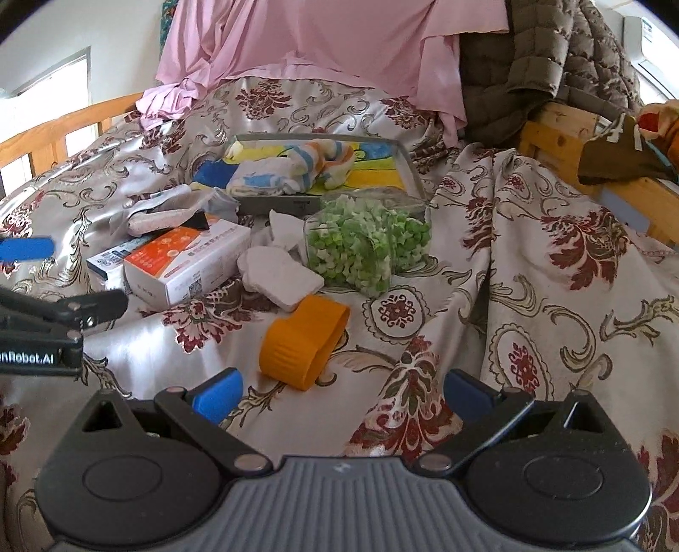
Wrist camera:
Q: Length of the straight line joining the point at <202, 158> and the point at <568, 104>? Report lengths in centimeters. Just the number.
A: 83.7
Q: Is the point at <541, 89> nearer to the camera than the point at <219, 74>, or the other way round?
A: point at <541, 89>
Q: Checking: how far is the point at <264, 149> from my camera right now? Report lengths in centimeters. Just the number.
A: 58.7
